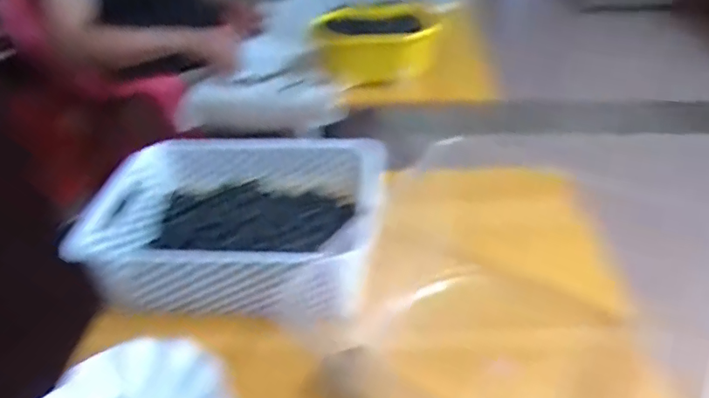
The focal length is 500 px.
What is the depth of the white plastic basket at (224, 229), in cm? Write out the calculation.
Edge pixels: (70, 229), (375, 229)
Real size ≈ 36.9 cm
Size in pixels = 375 - 70 = 305 px
Depth = focal length * real size / size in pixels = 500 * 36.9 / 305 = 60.5 cm
